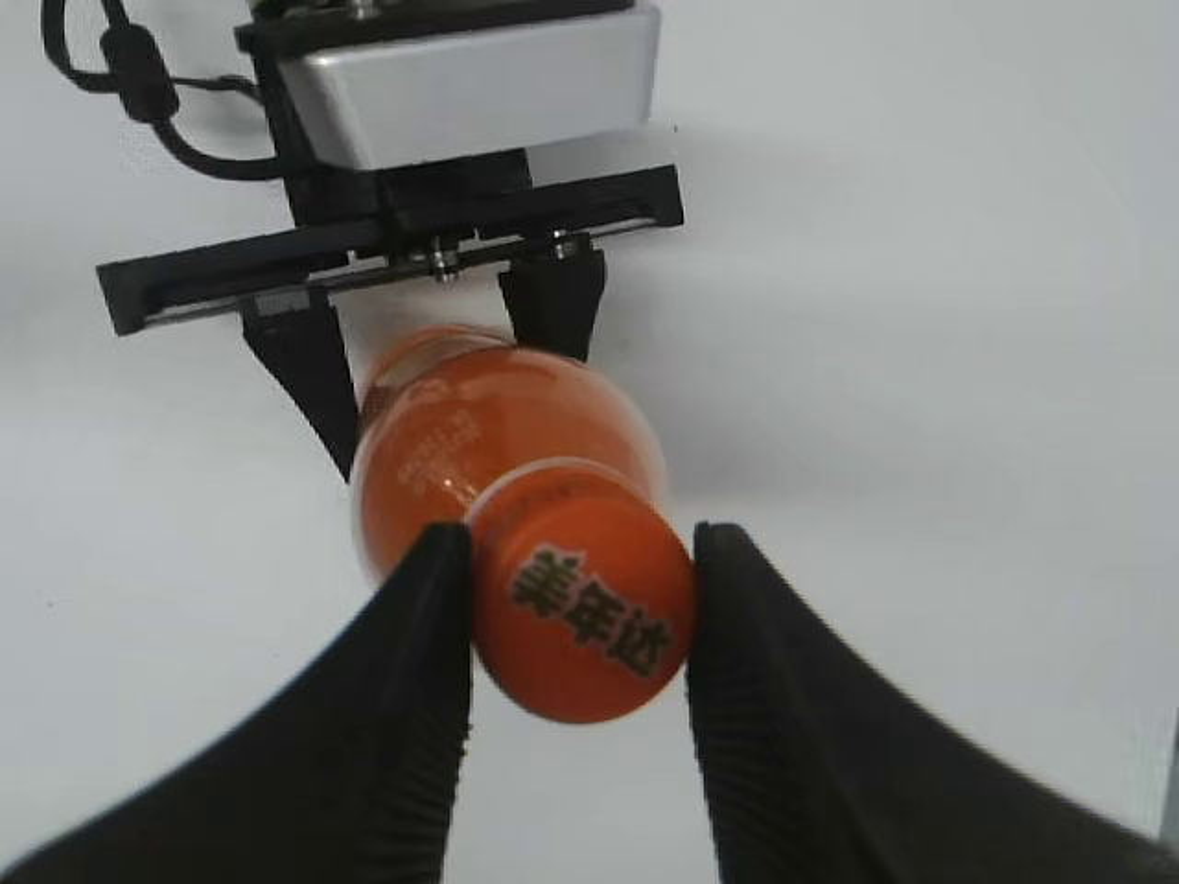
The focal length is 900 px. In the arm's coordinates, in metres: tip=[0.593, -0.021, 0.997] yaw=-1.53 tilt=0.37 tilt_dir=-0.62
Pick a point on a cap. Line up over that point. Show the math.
Cap: pixel (581, 608)
Spot straight below the gripper: (585, 597)
Offset right in the picture: about -0.004 m
Offset up in the picture: about 0.003 m
Picture right, in the arm's axes = (cos(yaw), sin(yaw)) = (cos(-1.53), sin(-1.53)) = (0.041, -0.999)
Picture up, in the arm's axes = (-sin(yaw), cos(yaw)) = (0.999, 0.041)
Move = offset right * picture right + offset up * picture up = -0.004 * (0.041, -0.999) + 0.003 * (0.999, 0.041) = (0.003, 0.004) m
New position = tip + move = (0.593, -0.021) + (0.003, 0.004) = (0.596, -0.017) m
Length of the move = sqrt(0.003^2 + 0.004^2) = 0.005 m
Lined up before moving (within 0.02 m)? 0.005 < 0.02, so yes
